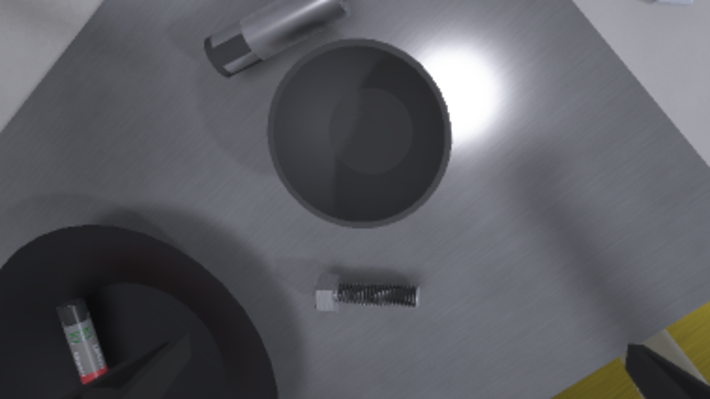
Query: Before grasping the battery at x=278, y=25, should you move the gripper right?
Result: nope
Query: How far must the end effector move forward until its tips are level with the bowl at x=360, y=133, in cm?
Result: Depth-wise, along the approach, the bowl at x=360, y=133 lies in front of the fingers by 13.4 centimeters.
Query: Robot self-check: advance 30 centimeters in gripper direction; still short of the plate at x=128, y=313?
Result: nope
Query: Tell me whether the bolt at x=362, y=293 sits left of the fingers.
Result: yep
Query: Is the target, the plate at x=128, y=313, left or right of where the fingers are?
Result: To grasp the plate at x=128, y=313, the jaws have to slide left.
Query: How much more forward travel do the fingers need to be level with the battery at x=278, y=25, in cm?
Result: Projected onto the approach axis, the distance from the fingertips to the battery at x=278, y=25 comes to 12.2 centimeters.
